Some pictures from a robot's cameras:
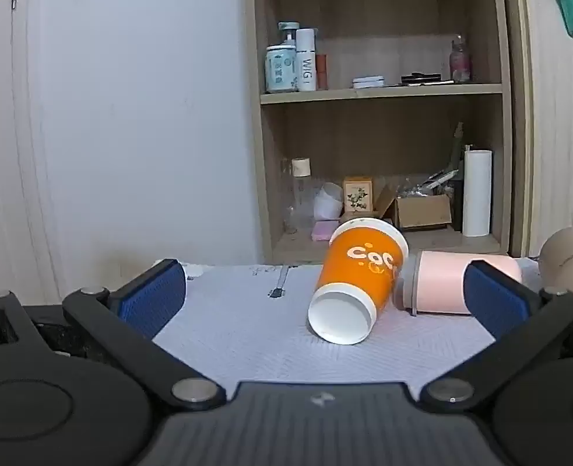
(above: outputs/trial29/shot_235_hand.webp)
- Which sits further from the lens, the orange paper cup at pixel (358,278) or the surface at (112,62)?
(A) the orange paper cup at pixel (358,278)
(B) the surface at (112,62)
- (B) the surface at (112,62)
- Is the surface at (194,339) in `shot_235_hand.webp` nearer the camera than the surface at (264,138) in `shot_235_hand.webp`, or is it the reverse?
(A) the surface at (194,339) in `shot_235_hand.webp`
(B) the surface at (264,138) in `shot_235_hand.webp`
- (A) the surface at (194,339) in `shot_235_hand.webp`
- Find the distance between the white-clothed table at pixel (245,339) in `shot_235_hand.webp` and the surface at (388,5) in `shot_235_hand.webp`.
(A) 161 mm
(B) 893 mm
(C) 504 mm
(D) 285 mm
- (B) 893 mm
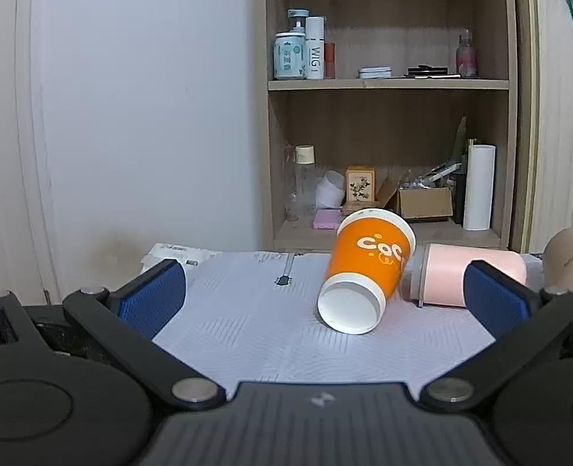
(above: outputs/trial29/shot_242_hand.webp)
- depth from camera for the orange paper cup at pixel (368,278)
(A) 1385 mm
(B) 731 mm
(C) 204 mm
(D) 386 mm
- (D) 386 mm
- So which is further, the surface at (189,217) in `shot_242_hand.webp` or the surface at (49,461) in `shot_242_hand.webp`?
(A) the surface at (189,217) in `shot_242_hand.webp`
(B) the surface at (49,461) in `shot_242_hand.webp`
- (A) the surface at (189,217) in `shot_242_hand.webp`
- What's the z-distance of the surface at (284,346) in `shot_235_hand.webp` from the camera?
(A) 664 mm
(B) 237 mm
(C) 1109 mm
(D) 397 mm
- (D) 397 mm
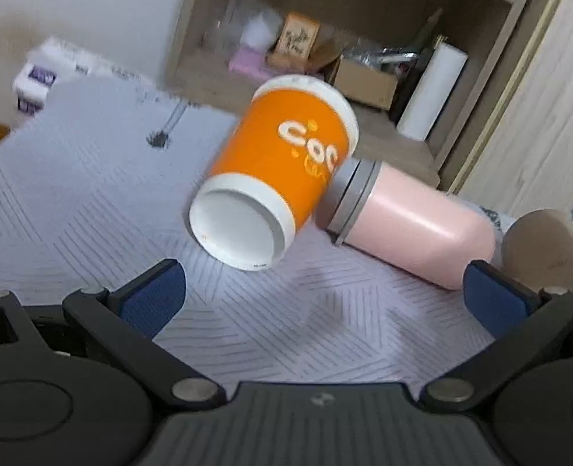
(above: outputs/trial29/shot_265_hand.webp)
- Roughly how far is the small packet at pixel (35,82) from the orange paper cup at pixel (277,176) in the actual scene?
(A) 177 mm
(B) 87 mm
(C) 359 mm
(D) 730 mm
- (D) 730 mm
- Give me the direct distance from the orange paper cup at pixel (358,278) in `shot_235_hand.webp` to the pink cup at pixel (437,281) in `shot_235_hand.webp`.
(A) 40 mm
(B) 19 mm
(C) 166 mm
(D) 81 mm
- (D) 81 mm
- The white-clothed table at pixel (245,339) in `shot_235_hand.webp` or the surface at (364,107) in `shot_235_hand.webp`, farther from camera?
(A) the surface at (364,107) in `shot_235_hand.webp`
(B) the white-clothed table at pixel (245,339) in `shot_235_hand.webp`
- (A) the surface at (364,107) in `shot_235_hand.webp`
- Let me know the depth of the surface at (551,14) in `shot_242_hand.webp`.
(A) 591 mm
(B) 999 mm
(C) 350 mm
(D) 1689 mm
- (A) 591 mm
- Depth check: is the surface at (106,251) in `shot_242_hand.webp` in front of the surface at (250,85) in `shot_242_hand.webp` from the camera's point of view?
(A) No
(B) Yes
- (A) No
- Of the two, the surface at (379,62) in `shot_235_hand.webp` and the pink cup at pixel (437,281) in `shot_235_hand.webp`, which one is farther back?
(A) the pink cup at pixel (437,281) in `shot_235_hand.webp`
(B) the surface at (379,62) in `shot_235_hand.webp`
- (B) the surface at (379,62) in `shot_235_hand.webp`
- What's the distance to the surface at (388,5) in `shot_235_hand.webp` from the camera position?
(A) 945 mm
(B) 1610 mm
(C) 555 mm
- (A) 945 mm
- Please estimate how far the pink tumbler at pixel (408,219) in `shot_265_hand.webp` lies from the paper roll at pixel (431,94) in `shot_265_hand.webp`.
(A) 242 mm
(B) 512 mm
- (B) 512 mm
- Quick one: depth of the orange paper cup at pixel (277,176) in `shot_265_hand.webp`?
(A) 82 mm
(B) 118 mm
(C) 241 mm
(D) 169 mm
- (C) 241 mm
